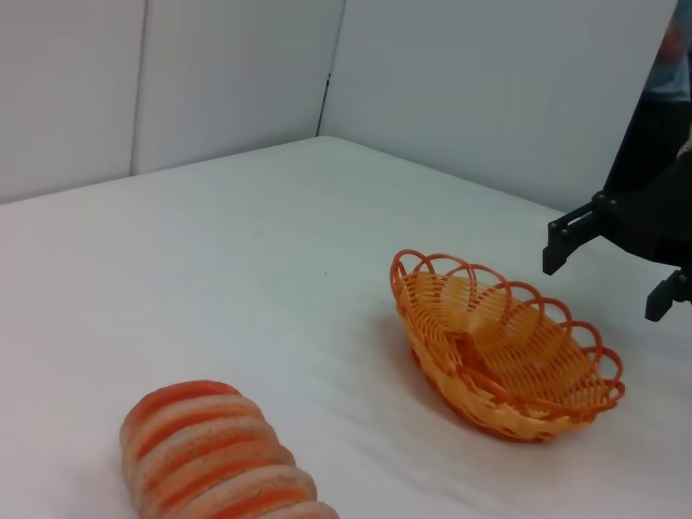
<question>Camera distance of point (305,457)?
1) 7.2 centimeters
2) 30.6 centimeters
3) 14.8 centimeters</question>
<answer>2) 30.6 centimeters</answer>
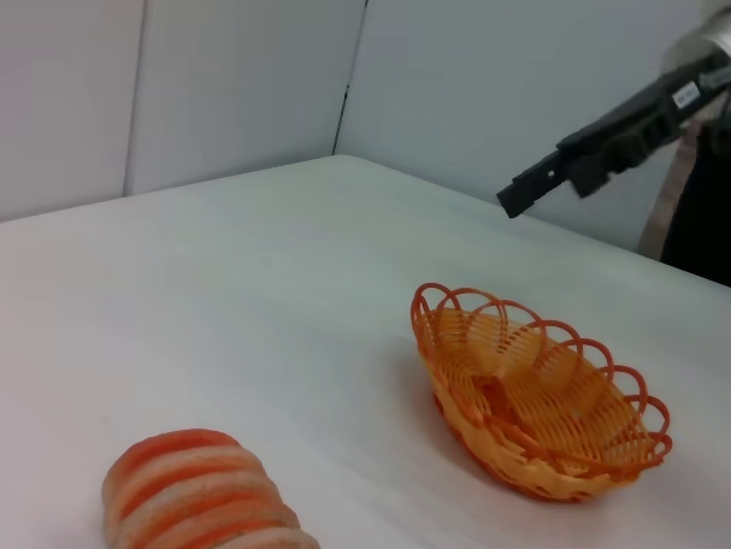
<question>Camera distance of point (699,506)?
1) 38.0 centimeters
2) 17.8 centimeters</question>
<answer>1) 38.0 centimeters</answer>
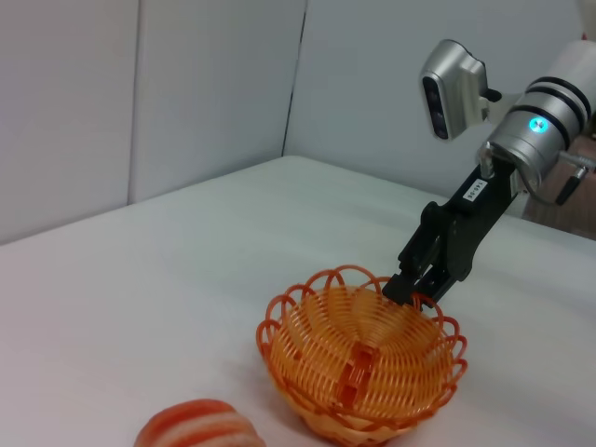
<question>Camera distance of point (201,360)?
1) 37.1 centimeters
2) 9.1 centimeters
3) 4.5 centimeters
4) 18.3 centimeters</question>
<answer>1) 37.1 centimeters</answer>
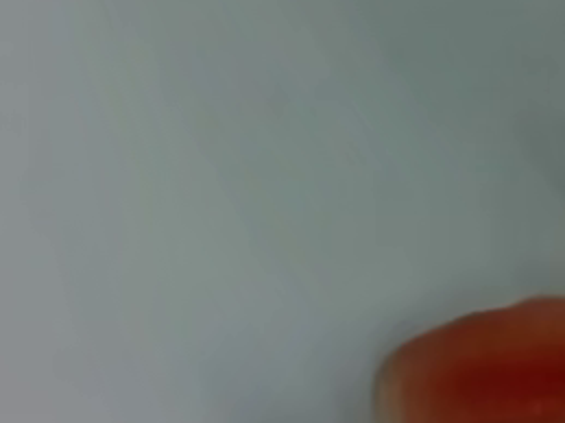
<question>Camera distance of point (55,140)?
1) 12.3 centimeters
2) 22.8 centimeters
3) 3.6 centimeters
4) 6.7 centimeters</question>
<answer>2) 22.8 centimeters</answer>
